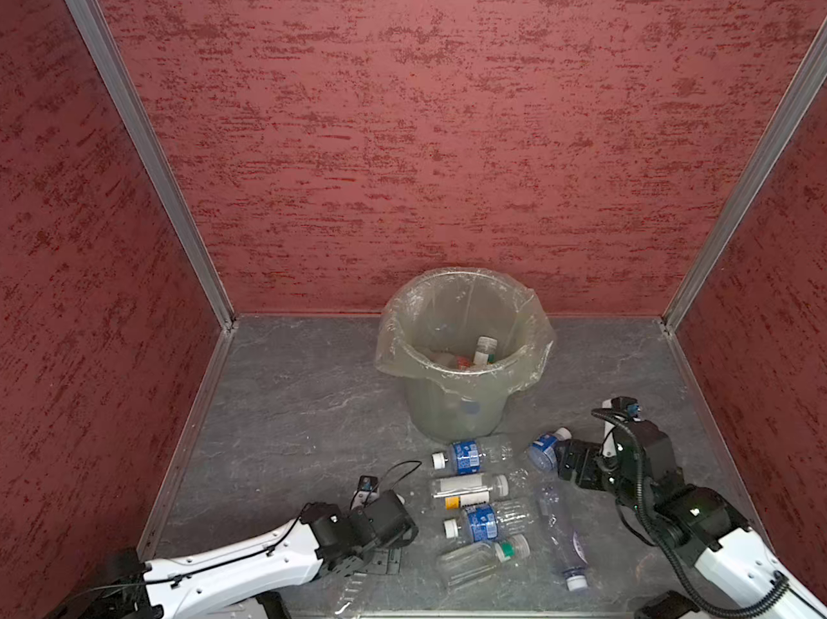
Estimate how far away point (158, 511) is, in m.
0.962
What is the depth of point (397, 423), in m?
1.035
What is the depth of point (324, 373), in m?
1.126
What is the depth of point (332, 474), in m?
0.953
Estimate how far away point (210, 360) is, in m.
1.217
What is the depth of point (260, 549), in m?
0.518
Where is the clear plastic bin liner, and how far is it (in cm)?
(470, 335), 101.0 cm
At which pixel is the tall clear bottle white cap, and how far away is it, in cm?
(567, 531), 88.5 cm
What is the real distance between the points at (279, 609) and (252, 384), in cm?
56.5
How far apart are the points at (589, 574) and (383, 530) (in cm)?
43.3
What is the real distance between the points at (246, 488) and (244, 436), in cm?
12.3
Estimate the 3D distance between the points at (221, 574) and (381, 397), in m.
0.630
